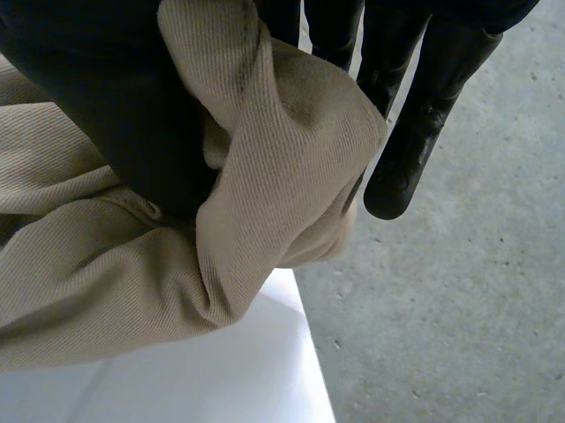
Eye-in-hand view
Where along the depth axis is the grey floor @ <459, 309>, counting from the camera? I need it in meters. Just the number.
0.53
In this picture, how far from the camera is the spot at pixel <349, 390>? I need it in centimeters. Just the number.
55
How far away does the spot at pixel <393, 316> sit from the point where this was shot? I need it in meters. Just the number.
0.53
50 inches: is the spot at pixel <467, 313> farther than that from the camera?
nope
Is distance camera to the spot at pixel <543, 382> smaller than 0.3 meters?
nope
